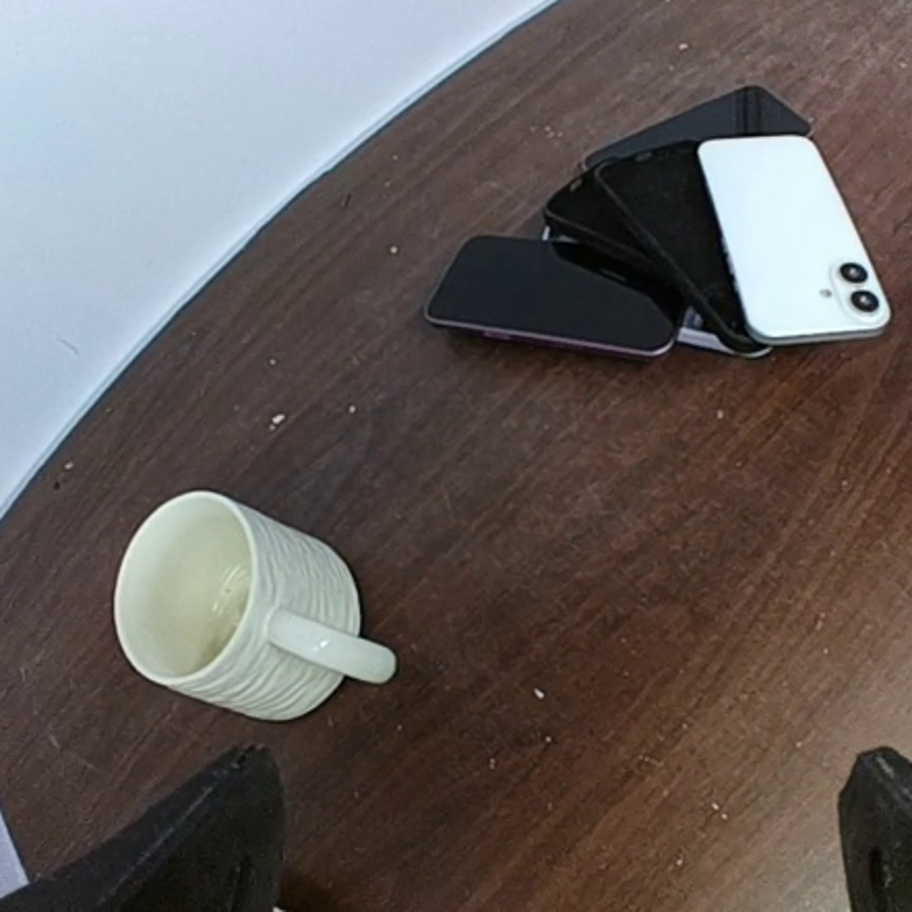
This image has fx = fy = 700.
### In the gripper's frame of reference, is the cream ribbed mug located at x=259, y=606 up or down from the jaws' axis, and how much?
Down: 0.086 metres.

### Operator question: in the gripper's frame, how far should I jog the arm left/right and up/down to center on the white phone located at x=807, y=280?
Right: 0.115 metres and up: 0.027 metres.

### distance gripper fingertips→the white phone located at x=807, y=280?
0.277 metres.

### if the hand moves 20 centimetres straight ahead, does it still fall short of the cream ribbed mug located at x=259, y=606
No.

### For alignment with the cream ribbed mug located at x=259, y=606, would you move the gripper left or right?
Left.

